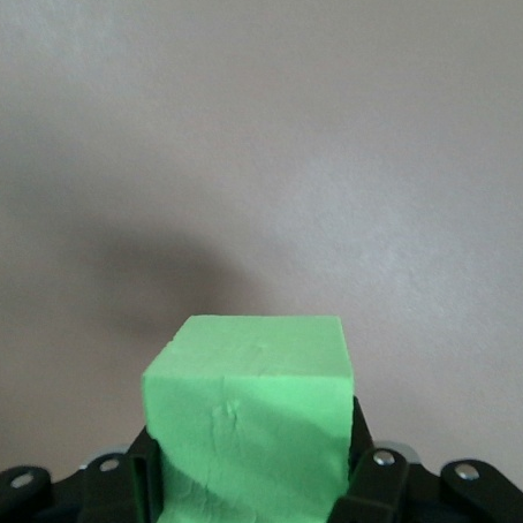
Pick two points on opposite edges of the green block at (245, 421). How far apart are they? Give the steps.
Real size ≈ 5.5 cm
Opposite edges: (146, 421), (350, 421)
Size in the image = 350 − 146 = 204 px
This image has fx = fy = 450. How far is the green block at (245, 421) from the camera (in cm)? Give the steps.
Depth = focal length × real size / size in the image = 450 × 5.5 / 204 = 12.1 cm
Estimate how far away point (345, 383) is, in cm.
11.6
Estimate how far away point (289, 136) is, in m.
0.294
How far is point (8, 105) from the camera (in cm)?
28.5
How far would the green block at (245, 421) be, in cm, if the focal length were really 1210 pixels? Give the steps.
Depth = focal length × real size / size in the image = 1210 × 5.5 / 204 = 32.6 cm
